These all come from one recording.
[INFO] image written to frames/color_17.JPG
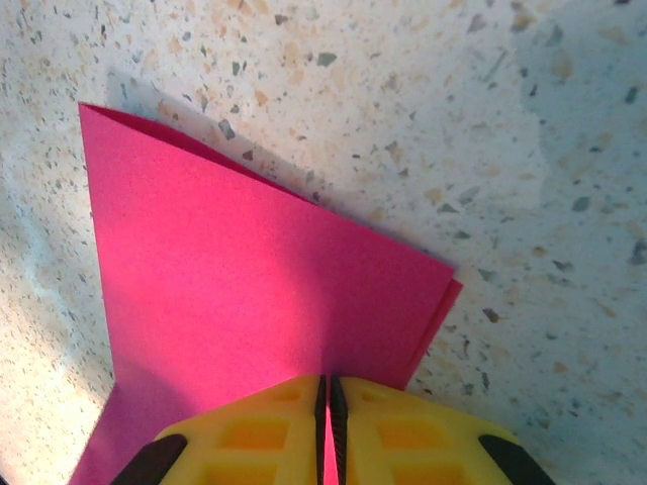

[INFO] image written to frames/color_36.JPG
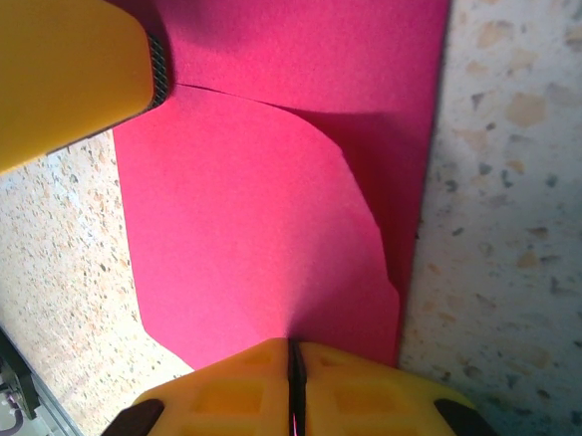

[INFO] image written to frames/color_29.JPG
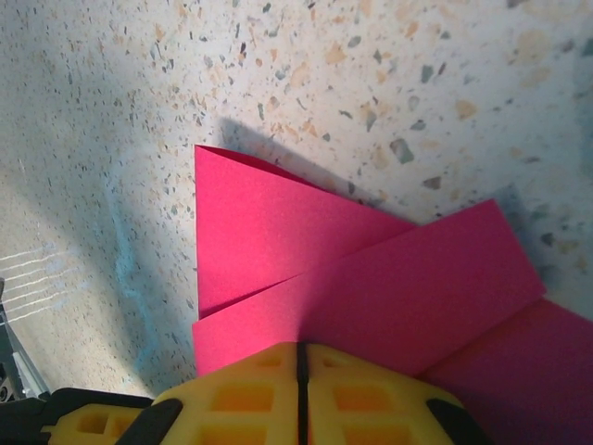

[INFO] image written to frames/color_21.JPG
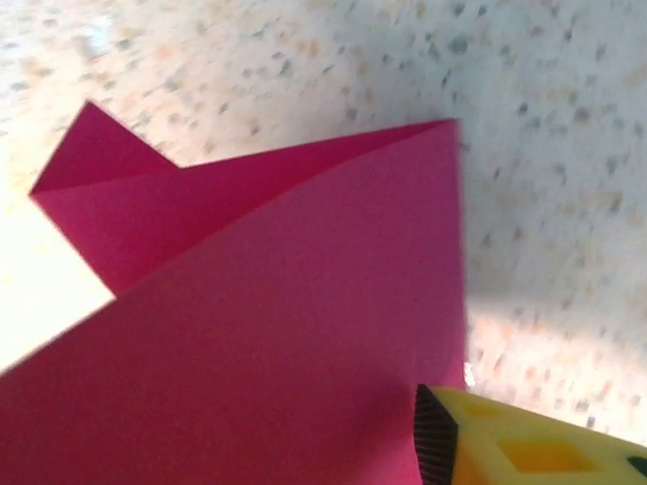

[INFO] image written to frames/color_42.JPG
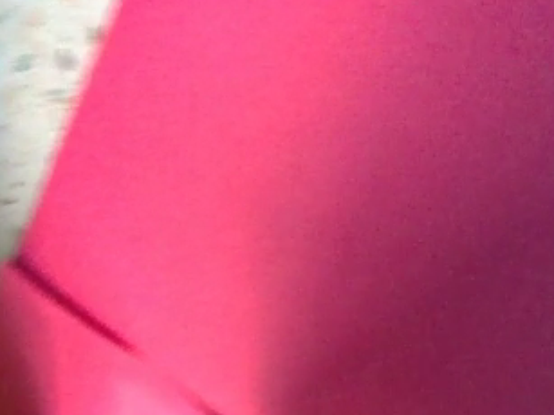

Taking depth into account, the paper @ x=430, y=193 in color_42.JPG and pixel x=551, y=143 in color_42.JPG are 13 mm apart.
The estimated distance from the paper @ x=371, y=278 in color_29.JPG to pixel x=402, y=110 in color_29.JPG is 31 mm.
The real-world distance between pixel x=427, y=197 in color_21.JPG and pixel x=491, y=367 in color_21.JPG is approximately 51 mm.
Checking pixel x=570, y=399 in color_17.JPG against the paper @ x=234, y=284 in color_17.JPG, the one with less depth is pixel x=570, y=399 in color_17.JPG.
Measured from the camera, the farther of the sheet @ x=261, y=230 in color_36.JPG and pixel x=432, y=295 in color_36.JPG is the sheet @ x=261, y=230 in color_36.JPG.
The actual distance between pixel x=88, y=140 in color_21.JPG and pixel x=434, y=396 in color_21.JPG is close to 101 mm.
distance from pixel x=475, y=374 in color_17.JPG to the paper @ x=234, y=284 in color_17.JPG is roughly 59 mm
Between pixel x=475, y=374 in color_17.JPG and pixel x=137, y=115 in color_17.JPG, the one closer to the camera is pixel x=475, y=374 in color_17.JPG.
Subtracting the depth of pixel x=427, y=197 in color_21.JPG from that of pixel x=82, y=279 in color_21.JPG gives 35 mm.
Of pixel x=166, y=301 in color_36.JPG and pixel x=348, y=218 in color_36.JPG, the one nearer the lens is pixel x=348, y=218 in color_36.JPG.
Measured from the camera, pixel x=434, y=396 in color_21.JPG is 81 mm away.
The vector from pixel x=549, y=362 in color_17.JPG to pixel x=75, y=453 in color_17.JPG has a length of 254 mm.
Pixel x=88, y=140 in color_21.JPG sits 116 mm from the camera.
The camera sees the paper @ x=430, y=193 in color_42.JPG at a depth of 84 mm.
